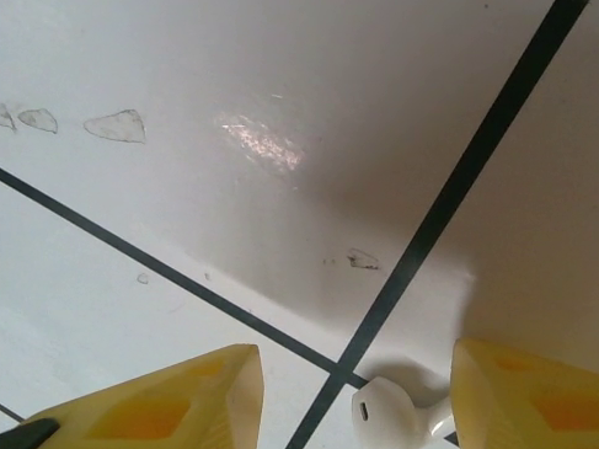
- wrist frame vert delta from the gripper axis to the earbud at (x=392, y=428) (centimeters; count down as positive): +2
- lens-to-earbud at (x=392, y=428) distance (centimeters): 10
